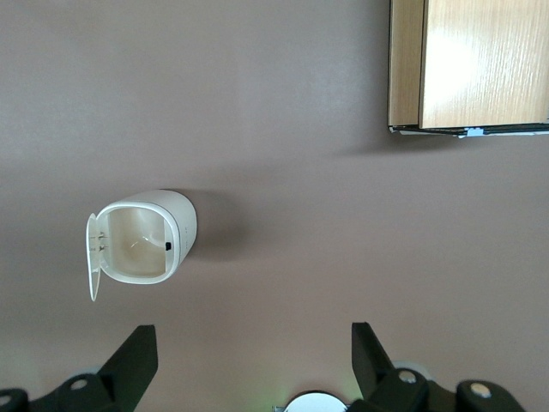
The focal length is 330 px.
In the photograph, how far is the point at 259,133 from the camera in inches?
22.93

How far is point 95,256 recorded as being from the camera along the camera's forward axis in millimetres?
481

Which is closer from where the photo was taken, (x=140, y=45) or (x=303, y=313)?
(x=140, y=45)

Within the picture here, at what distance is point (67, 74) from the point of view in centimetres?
57.2

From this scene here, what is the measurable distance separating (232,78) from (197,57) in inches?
2.70

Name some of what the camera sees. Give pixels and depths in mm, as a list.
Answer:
- can (171, 226): 487 mm

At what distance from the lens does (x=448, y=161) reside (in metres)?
0.583

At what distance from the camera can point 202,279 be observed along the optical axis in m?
0.655

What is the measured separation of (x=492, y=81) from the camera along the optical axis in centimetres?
40.2

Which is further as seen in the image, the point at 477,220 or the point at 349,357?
the point at 349,357

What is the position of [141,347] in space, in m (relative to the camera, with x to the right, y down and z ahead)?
(-0.051, 0.053, 0.123)

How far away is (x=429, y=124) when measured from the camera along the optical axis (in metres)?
0.416

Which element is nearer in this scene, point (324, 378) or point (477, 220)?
point (477, 220)

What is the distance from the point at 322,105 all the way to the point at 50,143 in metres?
0.500

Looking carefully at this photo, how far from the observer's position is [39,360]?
71.6 cm

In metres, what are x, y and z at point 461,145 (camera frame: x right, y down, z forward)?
(0.321, -0.108, 0.576)

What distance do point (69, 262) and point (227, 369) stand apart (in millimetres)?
393

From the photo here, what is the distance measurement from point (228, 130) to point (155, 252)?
0.256 metres
